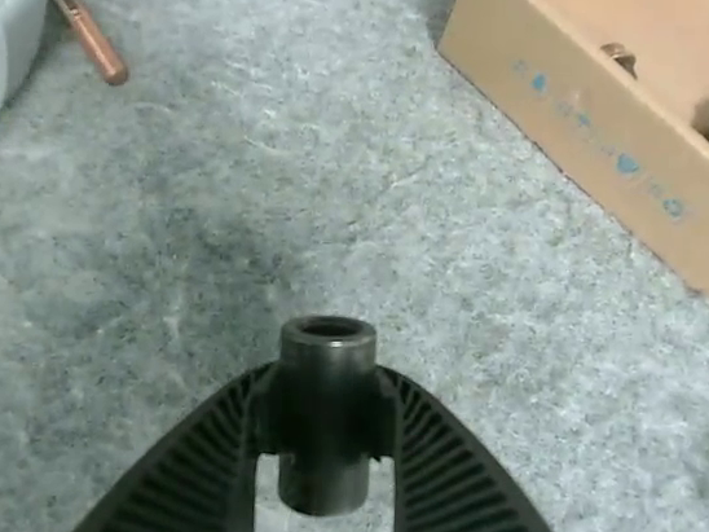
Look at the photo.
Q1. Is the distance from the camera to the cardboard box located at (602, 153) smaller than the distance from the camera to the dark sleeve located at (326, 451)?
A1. no

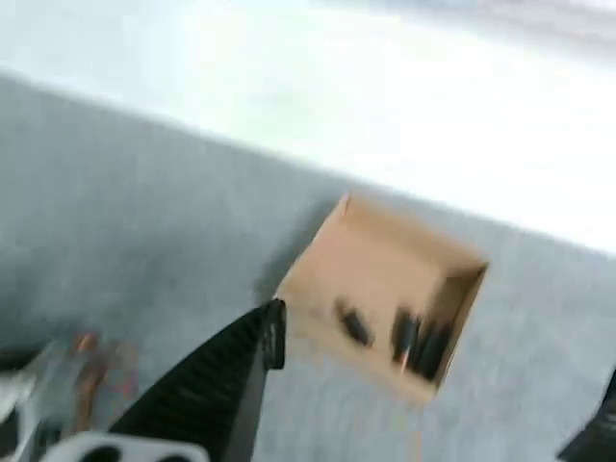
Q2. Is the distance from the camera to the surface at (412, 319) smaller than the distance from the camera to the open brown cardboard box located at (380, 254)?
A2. yes

